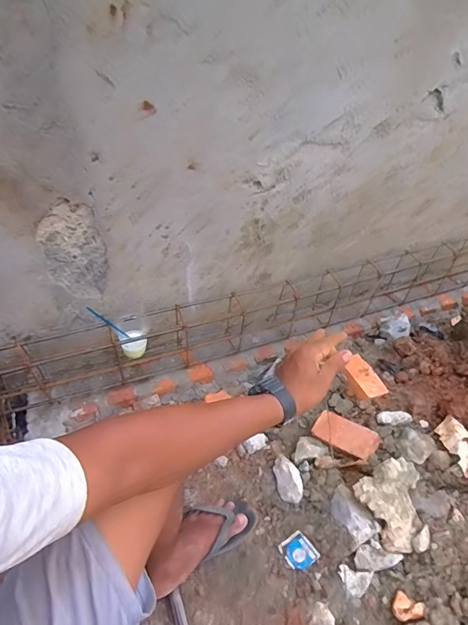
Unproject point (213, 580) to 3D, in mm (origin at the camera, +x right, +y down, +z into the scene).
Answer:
(-42, 553, 840)

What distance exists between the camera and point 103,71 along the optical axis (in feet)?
2.699

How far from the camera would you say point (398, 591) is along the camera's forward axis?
735 millimetres

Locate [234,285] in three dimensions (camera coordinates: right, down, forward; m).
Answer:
(0.002, -0.084, 1.317)

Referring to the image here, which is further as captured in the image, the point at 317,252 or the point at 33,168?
the point at 317,252

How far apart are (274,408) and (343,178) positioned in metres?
0.916

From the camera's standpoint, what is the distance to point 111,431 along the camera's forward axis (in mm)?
417

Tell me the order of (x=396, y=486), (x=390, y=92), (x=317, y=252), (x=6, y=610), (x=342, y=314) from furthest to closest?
1. (x=342, y=314)
2. (x=317, y=252)
3. (x=390, y=92)
4. (x=396, y=486)
5. (x=6, y=610)

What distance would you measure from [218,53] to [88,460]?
841 millimetres

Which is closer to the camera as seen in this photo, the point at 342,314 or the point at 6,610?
the point at 6,610

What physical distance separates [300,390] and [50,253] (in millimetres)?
742

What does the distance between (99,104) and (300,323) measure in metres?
0.871

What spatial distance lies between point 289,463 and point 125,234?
695mm

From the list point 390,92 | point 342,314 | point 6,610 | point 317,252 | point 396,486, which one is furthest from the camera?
point 342,314

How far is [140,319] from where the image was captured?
1.183m

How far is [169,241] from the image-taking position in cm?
112.0

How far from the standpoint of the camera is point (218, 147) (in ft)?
3.299

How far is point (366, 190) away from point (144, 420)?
1.117m

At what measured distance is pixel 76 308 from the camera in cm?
114.5

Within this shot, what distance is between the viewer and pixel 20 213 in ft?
3.049

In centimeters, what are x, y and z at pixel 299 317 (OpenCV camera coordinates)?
(22.6, 1.9, 143.1)

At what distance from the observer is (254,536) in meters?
0.894

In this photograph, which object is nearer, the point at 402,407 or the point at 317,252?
the point at 402,407
